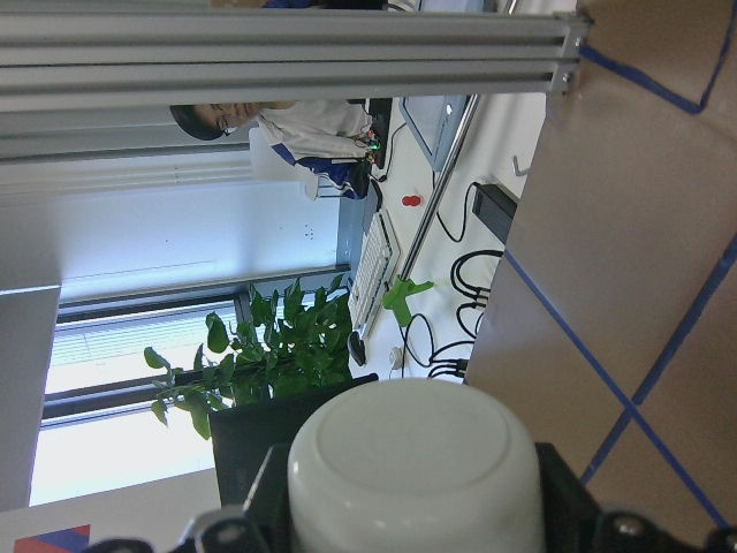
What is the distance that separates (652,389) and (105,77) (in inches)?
19.67

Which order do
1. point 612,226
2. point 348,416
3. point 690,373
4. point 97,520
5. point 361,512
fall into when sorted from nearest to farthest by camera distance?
point 361,512 < point 348,416 < point 690,373 < point 612,226 < point 97,520

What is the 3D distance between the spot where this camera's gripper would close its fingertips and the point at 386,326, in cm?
120.9

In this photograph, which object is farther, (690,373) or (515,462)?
(690,373)

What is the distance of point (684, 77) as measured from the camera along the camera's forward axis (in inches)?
15.55

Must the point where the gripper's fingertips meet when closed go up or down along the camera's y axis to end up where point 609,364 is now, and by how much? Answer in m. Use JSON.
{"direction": "down", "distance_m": 0.026}

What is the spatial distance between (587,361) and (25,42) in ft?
1.775

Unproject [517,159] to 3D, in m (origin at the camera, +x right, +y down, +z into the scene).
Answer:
(0.200, -0.160, 0.732)

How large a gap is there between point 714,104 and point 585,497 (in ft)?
1.192

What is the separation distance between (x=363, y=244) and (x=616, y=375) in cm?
97.2

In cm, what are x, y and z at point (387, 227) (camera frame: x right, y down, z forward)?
(3.8, -11.2, 121.8)

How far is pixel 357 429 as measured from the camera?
0.416ft

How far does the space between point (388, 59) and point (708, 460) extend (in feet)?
1.330

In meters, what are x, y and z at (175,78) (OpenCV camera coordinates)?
(-0.142, -0.143, 0.388)

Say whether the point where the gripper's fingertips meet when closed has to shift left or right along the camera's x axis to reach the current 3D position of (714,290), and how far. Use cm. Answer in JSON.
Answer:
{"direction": "right", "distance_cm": 24.3}

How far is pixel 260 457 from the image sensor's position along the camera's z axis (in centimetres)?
105.6

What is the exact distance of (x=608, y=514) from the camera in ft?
0.368

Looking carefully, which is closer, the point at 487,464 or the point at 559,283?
the point at 487,464

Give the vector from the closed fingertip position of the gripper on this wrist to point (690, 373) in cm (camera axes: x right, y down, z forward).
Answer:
(24.2, 2.0, 26.5)

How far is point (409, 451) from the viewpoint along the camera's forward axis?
119 millimetres

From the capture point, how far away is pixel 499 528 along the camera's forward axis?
0.107 meters

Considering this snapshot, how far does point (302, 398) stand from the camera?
3.178 ft

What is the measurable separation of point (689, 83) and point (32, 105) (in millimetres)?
471

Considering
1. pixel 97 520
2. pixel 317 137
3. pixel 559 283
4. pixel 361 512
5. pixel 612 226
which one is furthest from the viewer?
pixel 97 520

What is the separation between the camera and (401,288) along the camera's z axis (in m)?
0.990

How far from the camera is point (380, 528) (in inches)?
4.06

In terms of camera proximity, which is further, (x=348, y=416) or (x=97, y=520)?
(x=97, y=520)
